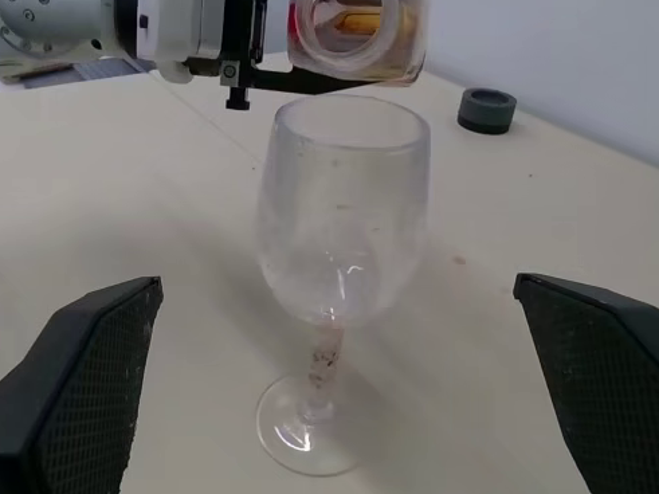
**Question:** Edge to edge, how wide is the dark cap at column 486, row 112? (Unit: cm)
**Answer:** Somewhere near 6.3 centimetres.

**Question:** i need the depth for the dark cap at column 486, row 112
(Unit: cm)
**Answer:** 62.6 centimetres.

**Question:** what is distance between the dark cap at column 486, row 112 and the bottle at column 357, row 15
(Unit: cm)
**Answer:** Around 46.9 centimetres.

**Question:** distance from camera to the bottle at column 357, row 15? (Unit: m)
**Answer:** 0.213 metres, roughly.

